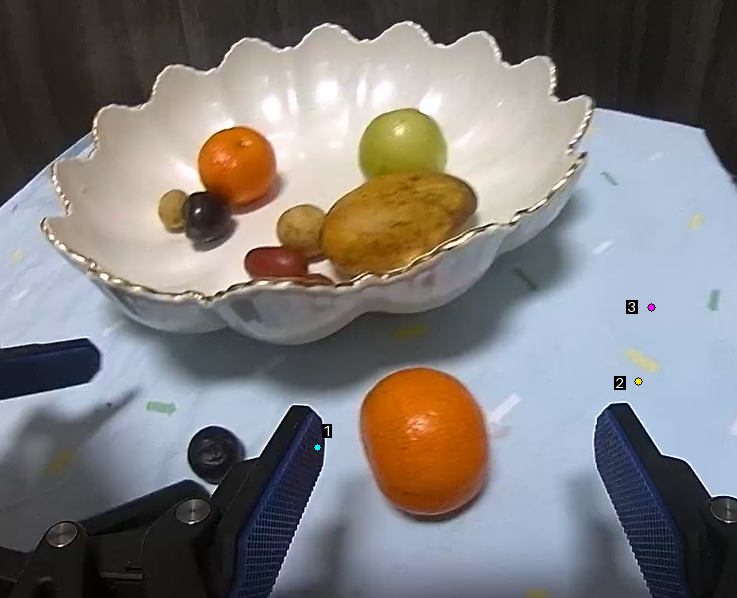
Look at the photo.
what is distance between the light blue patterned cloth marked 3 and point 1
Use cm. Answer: 16.3 centimeters.
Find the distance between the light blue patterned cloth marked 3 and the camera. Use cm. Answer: 19.5 centimeters.
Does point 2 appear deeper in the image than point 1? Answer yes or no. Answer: Yes.
